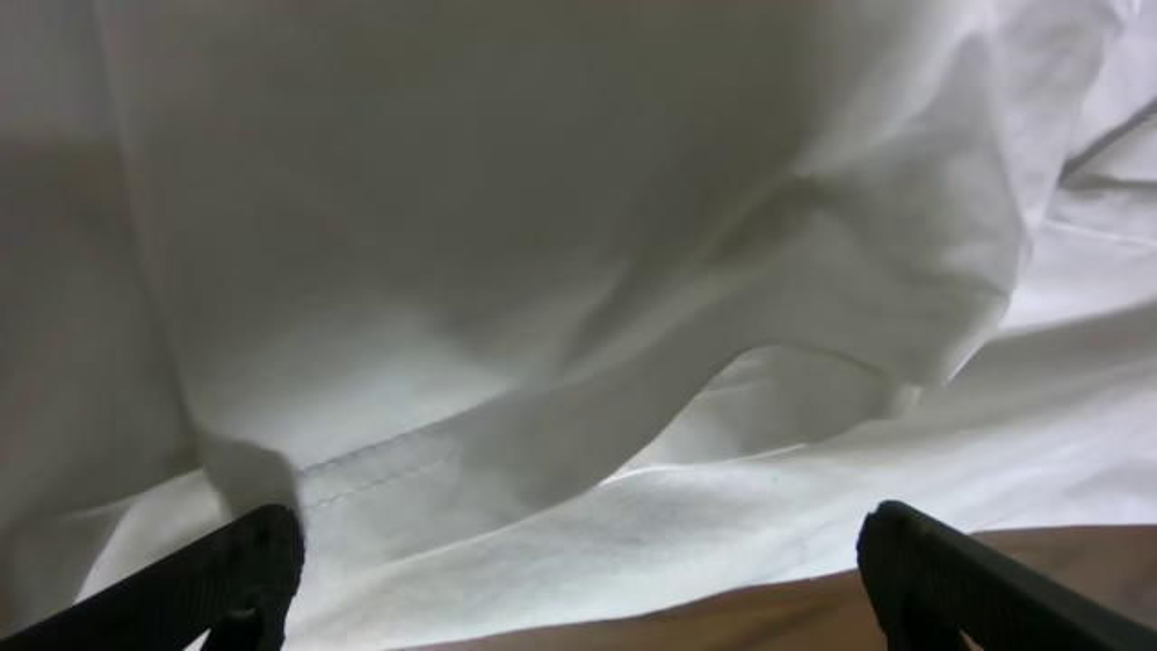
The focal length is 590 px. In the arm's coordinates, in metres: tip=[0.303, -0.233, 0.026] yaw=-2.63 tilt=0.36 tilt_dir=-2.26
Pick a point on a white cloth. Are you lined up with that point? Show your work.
White cloth: at (467, 216)
Where the gripper would land: (540, 462)
Error right in the image ≈ -0.012 m
Error up in the image ≈ 0.048 m
Image right, in the arm's axes = (cos(yaw), sin(yaw)) = (cos(-2.63), sin(-2.63)) = (-0.872, -0.490)
Image up, in the arm's axes = (-sin(yaw), cos(yaw)) = (0.490, -0.872)
Move = error right × image right + error up × image up = -0.012 × (-0.872, -0.490) + 0.048 × (0.490, -0.872) = (0.034, -0.036) m
New position = tip + move = (0.303, -0.233) + (0.034, -0.036) = (0.337, -0.269) m
Distance to move = √(0.034² + (-0.036)²) = 0.050 m
Lined up (within 0.02 m)? 0.050 ≥ 0.02, so no
